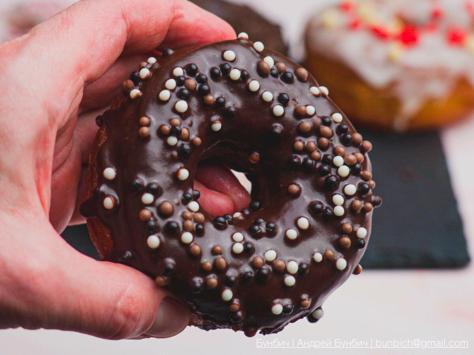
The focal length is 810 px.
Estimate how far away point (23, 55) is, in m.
0.22
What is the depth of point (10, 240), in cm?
20.7
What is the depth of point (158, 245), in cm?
22.1
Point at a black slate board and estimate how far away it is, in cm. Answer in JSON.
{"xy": [403, 208], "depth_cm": 41.5}
